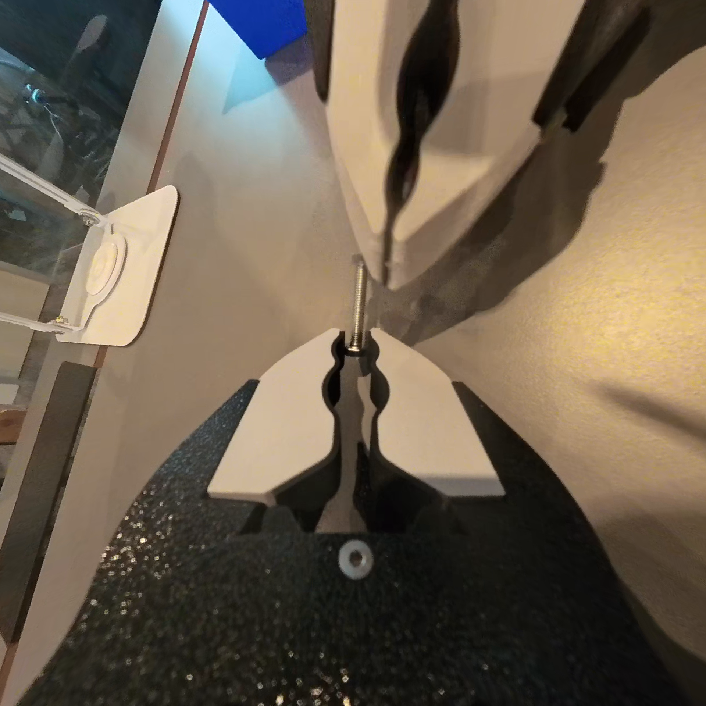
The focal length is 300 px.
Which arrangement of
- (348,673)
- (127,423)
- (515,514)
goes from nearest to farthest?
(348,673) < (515,514) < (127,423)

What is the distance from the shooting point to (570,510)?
6.1 cm

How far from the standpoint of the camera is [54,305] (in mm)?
2619

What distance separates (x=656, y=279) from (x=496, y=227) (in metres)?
0.058

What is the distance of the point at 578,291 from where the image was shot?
109 mm

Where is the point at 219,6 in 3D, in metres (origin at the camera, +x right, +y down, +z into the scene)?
(-0.103, -0.267, 0.228)

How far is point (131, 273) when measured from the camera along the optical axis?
30.4cm

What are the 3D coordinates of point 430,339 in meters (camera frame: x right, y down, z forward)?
(0.035, -0.006, 0.133)

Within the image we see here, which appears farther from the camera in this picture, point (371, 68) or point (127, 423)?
point (127, 423)

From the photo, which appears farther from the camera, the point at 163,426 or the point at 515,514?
the point at 163,426

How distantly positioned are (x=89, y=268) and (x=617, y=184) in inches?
19.60

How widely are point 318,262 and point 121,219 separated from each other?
0.320 m

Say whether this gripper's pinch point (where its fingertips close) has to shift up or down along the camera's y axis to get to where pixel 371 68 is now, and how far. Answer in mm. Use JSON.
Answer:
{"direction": "up", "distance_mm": 67}

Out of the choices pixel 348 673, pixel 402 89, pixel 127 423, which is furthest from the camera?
pixel 127 423

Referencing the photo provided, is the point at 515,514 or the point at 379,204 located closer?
the point at 515,514

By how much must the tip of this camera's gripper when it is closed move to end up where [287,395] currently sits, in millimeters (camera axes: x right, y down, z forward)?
(-20, 22, -55)

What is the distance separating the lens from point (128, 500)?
0.224 m

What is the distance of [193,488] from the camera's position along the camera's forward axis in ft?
0.210

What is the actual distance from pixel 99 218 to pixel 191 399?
0.981 ft

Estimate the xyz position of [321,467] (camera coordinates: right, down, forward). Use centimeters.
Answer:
(-0.7, 2.7, 6.9)

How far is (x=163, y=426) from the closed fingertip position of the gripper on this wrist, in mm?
175

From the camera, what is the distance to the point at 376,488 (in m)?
0.077

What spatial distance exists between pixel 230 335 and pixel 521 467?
0.189 m

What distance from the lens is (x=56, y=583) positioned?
0.249 m

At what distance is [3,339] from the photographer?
2564 millimetres

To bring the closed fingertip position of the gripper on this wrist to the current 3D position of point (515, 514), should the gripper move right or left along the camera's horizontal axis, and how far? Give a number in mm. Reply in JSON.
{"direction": "right", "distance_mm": 32}

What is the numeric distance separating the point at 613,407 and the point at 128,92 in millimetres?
1068
